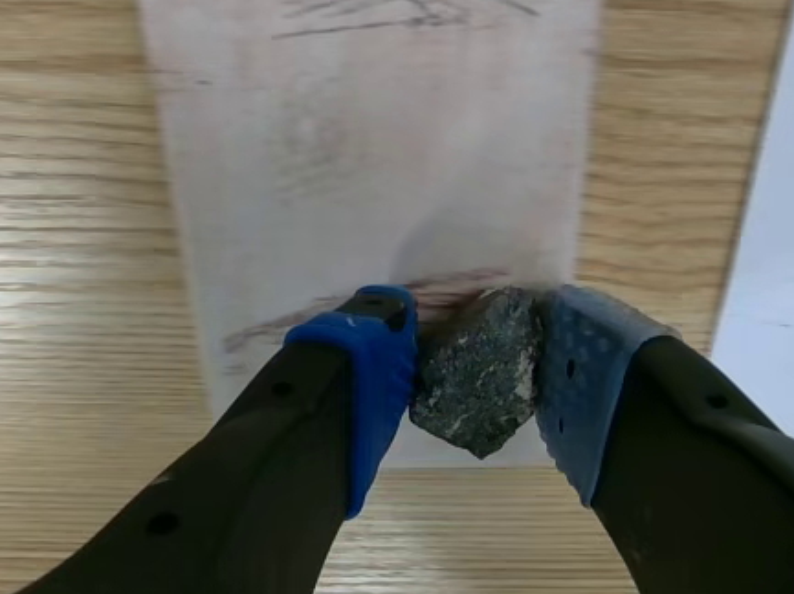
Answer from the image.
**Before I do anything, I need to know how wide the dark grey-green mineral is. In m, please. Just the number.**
0.020

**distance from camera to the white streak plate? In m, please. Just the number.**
0.101

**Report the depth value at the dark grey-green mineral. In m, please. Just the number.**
0.129

